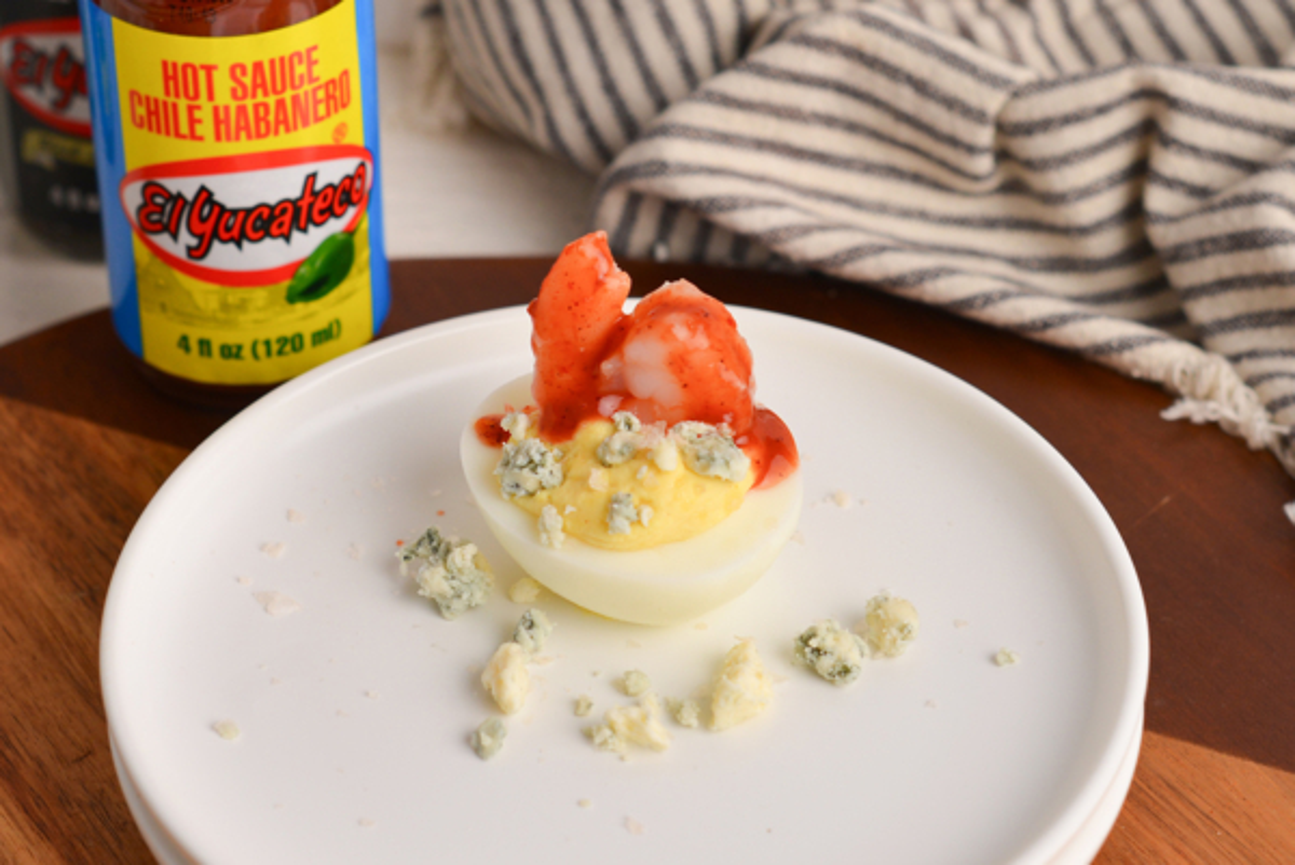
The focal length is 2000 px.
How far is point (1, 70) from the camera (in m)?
0.406
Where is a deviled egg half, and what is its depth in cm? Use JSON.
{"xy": [633, 449], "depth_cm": 29.9}
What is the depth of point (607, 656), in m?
0.307
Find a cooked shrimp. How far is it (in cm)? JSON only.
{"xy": [633, 350], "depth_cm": 30.3}
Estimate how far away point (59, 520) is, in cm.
34.9
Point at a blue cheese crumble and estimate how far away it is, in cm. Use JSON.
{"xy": [447, 572], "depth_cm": 31.2}
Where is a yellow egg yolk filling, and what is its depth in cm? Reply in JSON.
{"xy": [646, 488], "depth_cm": 29.7}
